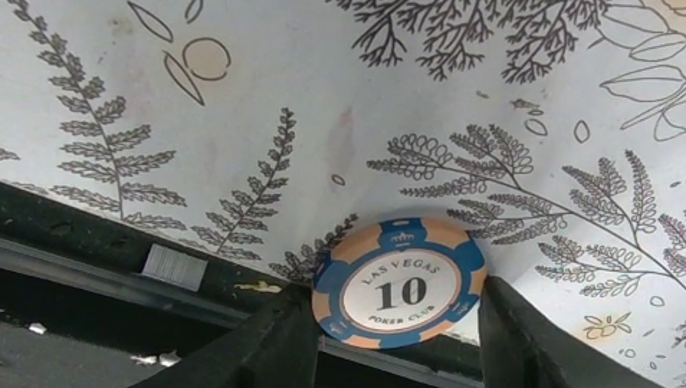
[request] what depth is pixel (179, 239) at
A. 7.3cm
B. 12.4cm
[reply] B
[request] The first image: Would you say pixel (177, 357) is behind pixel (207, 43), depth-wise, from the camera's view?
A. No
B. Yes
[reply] B
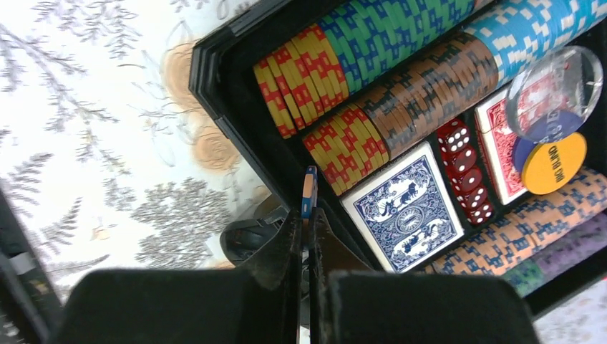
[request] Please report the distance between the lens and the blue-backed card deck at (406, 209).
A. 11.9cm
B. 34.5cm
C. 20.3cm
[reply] C
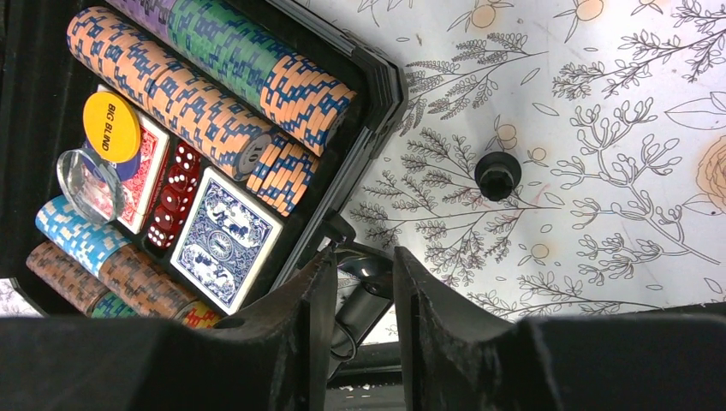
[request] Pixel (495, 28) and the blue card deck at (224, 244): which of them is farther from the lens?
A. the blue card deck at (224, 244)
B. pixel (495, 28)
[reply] A
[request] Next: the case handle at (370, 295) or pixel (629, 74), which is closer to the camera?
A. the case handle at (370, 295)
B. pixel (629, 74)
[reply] B
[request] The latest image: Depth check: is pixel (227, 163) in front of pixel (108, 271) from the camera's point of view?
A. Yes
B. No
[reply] A
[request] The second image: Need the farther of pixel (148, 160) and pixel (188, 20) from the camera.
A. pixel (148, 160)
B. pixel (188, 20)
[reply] A
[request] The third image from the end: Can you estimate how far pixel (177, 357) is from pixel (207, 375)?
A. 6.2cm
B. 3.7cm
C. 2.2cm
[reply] A
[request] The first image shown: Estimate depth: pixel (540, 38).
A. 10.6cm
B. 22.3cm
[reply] A
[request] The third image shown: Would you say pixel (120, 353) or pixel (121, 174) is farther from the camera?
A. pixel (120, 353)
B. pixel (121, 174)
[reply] B
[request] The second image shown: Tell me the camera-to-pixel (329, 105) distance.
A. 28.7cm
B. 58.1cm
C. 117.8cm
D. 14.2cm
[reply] D
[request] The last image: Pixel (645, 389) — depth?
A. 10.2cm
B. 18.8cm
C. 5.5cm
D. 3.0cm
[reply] D
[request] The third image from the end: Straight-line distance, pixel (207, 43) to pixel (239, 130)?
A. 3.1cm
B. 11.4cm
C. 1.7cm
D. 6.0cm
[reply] C
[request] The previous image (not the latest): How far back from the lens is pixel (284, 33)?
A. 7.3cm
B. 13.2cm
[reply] B
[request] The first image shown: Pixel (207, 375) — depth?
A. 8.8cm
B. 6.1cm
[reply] A
